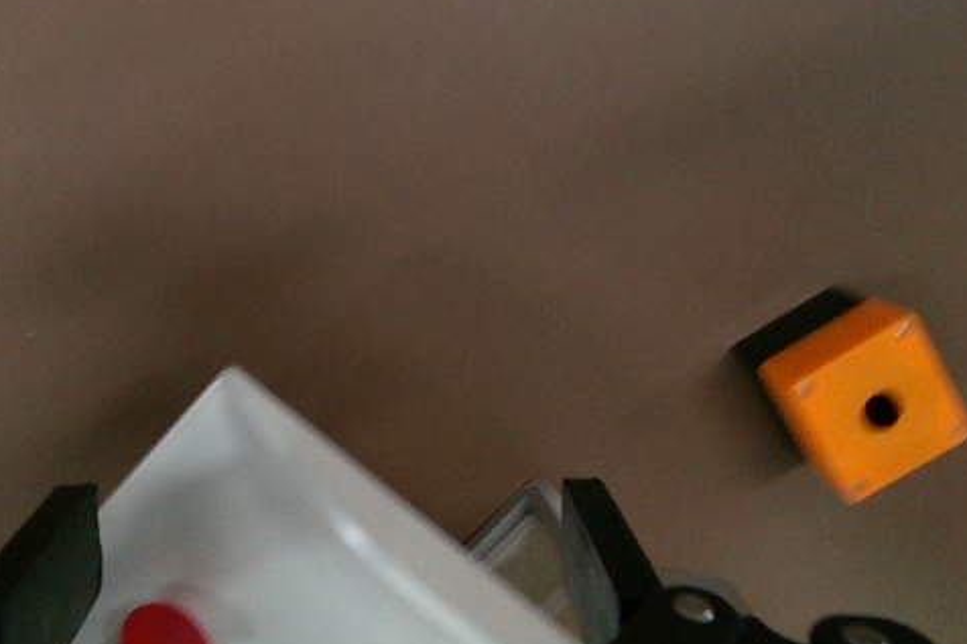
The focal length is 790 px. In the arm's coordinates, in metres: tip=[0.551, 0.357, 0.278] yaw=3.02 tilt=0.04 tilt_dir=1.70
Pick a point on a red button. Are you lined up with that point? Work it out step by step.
Red button: at (163, 640)
Where the gripper would land: (353, 238)
Offset right in the picture: about -0.071 m
Offset up in the picture: about -0.120 m
Picture right, in the arm's axes = (cos(yaw), sin(yaw)) = (cos(3.02), sin(3.02)) = (-0.993, 0.121)
Picture up, in the arm's axes = (-sin(yaw), cos(yaw)) = (-0.121, -0.993)
Move = offset right * picture right + offset up * picture up = -0.071 * (-0.993, 0.121) + (-0.120) * (-0.121, -0.993) = (0.085, 0.111) m
Target = tip + move = (0.551, 0.357) + (0.085, 0.111) = (0.636, 0.468) m
Distance to move = sqrt(0.085^2 + 0.111^2) = 0.140 m
Lined up (within 0.02 m)? 0.140 >= 0.02, so no
